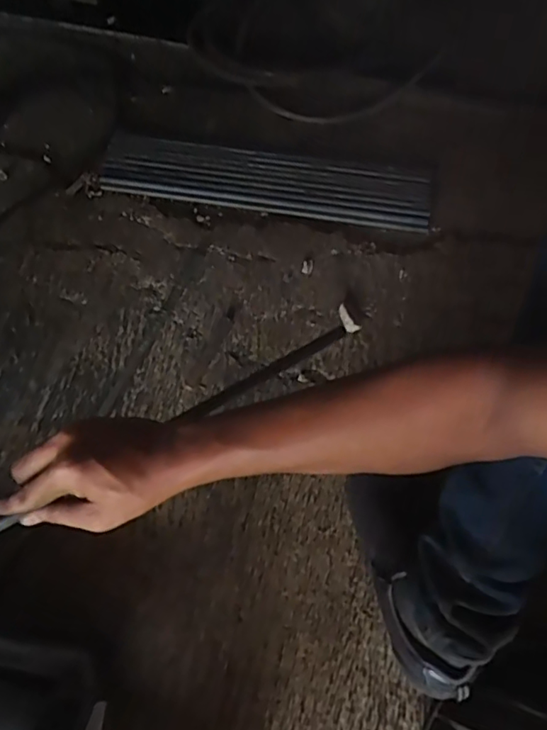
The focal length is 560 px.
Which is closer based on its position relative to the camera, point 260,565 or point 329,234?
point 260,565

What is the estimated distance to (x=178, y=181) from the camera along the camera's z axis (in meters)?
0.882

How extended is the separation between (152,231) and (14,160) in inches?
10.39

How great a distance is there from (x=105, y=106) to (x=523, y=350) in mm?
848

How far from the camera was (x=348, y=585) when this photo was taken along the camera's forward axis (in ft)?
2.073

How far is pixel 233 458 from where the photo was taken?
40.7 cm

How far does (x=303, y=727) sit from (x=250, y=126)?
2.898ft

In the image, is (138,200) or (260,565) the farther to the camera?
(138,200)

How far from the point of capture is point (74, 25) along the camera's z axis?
102.4 cm

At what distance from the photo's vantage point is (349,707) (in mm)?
582

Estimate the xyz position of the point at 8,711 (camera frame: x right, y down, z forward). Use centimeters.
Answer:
(-24.0, 31.4, 50.8)

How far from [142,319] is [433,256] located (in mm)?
433

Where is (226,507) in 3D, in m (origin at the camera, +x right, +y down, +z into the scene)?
(-0.054, 0.164, 0.649)

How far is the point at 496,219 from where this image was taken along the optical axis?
115.3cm

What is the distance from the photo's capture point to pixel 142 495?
40.8 cm

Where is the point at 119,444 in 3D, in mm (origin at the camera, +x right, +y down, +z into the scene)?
(-114, 58, 413)

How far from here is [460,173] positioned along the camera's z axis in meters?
1.051

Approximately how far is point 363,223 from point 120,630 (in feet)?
2.122

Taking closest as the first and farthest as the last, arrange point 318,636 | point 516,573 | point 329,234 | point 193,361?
1. point 516,573
2. point 318,636
3. point 193,361
4. point 329,234

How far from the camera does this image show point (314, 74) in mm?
1077

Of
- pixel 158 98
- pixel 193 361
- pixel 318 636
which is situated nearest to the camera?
pixel 318 636

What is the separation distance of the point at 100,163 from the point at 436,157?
0.582 m
